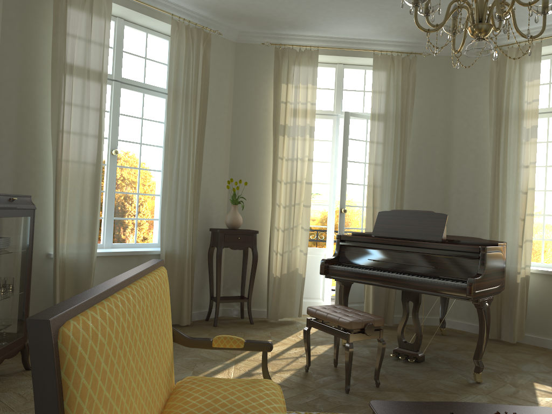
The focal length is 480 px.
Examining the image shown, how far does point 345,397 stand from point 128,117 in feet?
12.3

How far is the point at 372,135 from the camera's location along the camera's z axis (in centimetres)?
598

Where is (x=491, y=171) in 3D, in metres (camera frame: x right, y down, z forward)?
(2.52, -0.41, 5.59)

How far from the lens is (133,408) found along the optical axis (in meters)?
1.51

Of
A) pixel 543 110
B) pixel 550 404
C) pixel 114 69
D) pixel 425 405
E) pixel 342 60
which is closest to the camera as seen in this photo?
pixel 425 405

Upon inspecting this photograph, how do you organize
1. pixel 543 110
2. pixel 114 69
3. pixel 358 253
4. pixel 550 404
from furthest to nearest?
pixel 543 110, pixel 114 69, pixel 358 253, pixel 550 404

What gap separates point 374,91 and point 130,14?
3.00 m

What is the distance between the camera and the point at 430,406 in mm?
2203

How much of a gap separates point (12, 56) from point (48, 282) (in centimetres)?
206

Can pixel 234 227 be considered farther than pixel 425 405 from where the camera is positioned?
Yes

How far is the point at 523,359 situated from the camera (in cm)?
480

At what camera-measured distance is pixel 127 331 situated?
4.91 feet

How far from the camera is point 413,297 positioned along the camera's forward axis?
460cm

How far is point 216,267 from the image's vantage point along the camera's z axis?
550cm

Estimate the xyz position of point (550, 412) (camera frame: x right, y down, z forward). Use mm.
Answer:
(1261, 946, 2198)

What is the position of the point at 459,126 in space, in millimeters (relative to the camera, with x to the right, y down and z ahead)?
(2340, -1027, 6095)

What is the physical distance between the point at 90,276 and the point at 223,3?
3.19 metres

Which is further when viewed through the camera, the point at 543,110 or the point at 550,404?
the point at 543,110

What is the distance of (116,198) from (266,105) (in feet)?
7.20

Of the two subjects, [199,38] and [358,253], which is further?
[199,38]

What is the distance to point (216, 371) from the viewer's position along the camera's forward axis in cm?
398

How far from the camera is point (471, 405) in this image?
88.0 inches

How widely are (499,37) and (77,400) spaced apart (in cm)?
611
